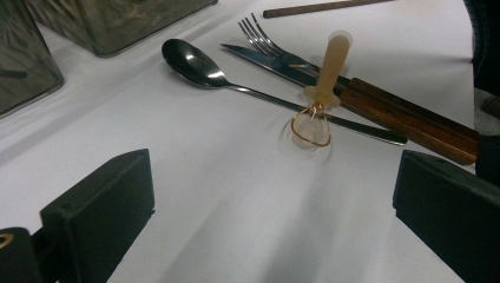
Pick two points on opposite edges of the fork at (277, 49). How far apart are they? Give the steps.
True size ≈ 7.0 cm
Endpoints: (241, 20), (302, 70)
Apparent size = √((302 - 241)² + (70 - 20)²) = 79 px
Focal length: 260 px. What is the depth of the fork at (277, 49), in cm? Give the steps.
Depth = focal length · true size / apparent size = 260 · 7.0 / 79 = 23.0 cm
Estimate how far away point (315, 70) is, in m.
0.212
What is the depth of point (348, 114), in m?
0.191
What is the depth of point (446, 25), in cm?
31.9
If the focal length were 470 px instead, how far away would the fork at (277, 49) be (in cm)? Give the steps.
Depth = focal length · true size / apparent size = 470 · 7.0 / 79 = 41.6 cm
